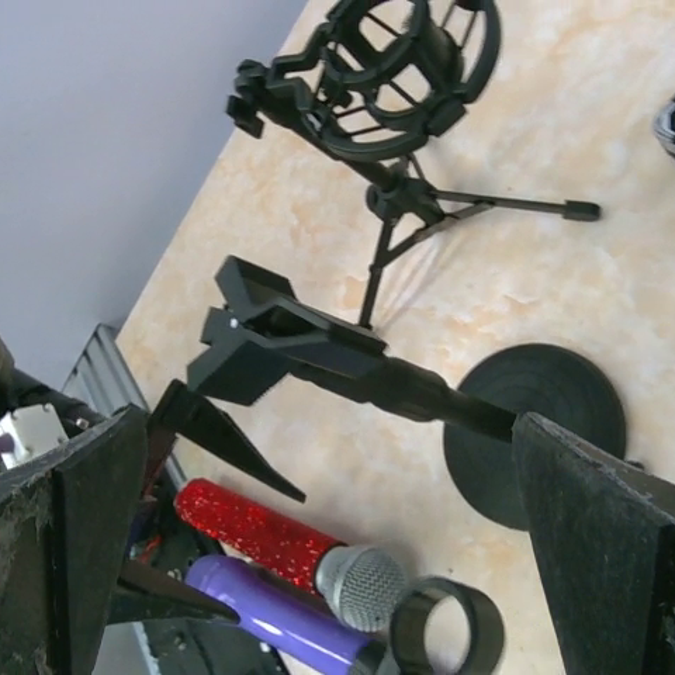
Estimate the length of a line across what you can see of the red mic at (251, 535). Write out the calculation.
True size: about 3.7 cm
Opposite edges: (243, 553), (266, 508)
Size in the image = sqrt((266 - 243)^2 + (553 - 508)^2) = 51 px
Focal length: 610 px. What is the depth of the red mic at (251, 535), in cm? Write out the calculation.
Distance = focal length * true size / size in the image = 610 * 3.7 / 51 = 44.3 cm
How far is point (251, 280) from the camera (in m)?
0.21
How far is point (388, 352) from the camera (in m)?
0.46
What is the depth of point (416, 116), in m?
0.26
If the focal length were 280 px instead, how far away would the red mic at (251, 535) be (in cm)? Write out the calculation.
Distance = focal length * true size / size in the image = 280 * 3.7 / 51 = 20.3 cm
